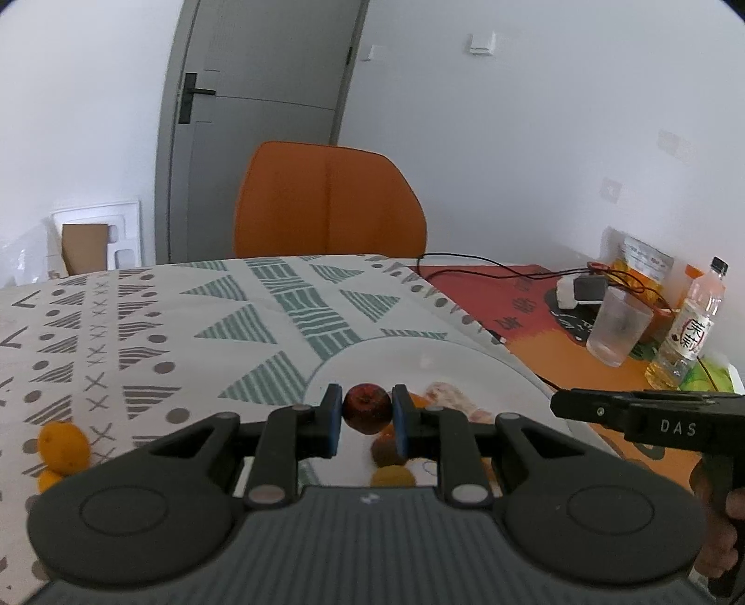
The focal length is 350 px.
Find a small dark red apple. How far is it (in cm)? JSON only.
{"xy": [366, 408], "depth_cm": 13.0}
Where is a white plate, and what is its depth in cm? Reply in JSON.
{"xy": [386, 362], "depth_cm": 28.8}
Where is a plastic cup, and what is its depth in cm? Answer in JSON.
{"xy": [624, 318], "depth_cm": 40.1}
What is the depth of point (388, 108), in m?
1.29
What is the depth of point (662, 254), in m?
0.53
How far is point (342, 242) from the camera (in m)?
0.81
